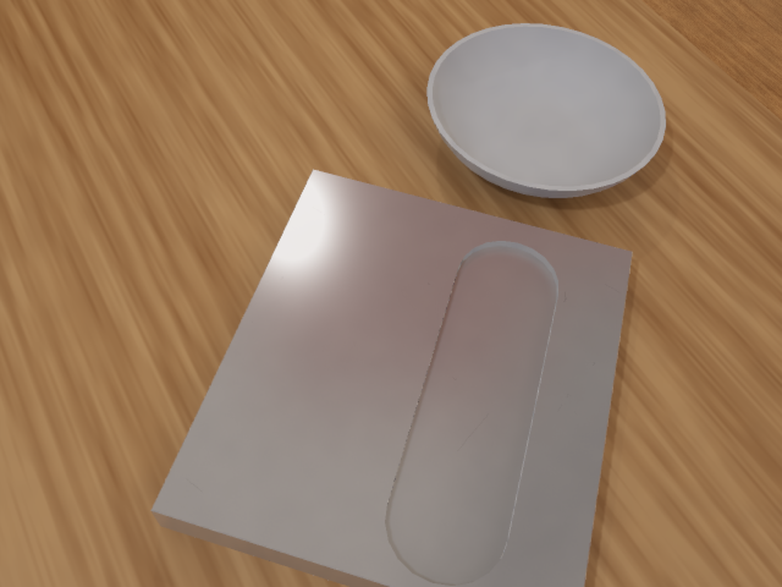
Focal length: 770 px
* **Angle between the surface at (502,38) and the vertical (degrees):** 24
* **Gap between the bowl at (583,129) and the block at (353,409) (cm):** 1.7
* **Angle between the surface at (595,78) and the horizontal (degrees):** 48
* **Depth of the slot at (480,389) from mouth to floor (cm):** 0.4
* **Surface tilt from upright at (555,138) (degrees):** 90
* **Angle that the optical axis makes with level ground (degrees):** 56
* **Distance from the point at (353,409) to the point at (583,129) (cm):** 23.7
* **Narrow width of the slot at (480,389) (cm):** 5.0
